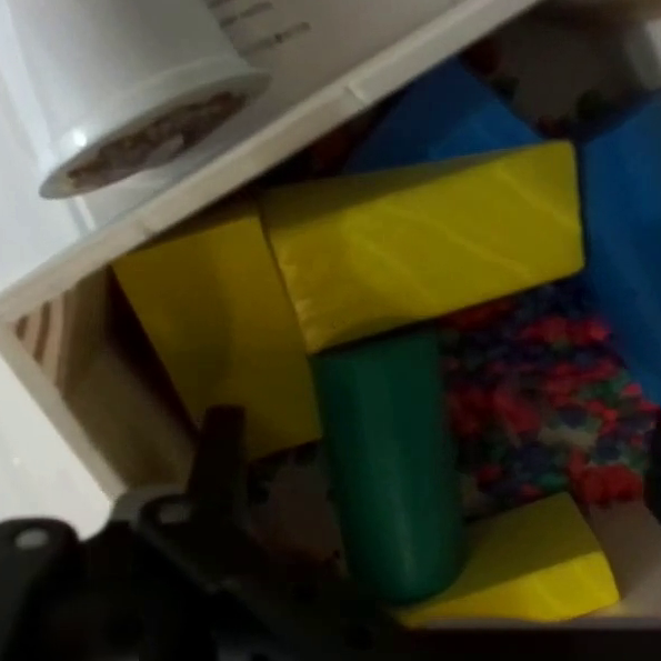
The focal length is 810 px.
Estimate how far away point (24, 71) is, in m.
0.145
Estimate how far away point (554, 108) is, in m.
0.184
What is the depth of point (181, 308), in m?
0.165
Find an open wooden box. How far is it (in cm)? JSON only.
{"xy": [53, 283], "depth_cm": 13.4}
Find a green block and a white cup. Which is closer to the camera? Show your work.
Green block: pixel (392, 464), depth ≈ 17.6 cm
White cup: pixel (120, 71), depth ≈ 14.0 cm
Compare the depths: 14.0 < 17.6
Closer to the camera: white cup
